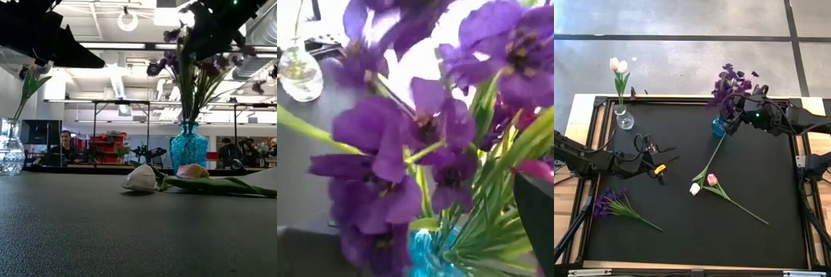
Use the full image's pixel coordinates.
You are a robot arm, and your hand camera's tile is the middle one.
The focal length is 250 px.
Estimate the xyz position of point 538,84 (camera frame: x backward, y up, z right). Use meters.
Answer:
(-0.106, 0.024, 0.054)

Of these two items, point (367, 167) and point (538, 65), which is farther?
point (538, 65)

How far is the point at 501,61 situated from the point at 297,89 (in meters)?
0.478

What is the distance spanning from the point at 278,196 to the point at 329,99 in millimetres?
224

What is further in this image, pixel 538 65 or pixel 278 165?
pixel 278 165

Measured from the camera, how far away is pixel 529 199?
0.286ft

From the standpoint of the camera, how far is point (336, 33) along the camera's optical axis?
67.3 cm

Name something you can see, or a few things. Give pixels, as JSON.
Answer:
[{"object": "purple blooms", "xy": [441, 154]}]

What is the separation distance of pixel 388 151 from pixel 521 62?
0.237 ft

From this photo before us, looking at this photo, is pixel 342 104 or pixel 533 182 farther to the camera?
pixel 342 104

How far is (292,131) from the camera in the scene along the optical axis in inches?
18.63

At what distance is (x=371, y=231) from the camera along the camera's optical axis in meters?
0.074

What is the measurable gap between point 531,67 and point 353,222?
0.312ft

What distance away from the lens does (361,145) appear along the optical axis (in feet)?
0.267

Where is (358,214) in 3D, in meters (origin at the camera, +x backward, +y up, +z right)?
(-0.069, -0.021, -0.015)

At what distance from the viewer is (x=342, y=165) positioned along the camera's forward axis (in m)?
0.082

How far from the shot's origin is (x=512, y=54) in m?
0.107

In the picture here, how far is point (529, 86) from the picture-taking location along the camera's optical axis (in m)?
0.107
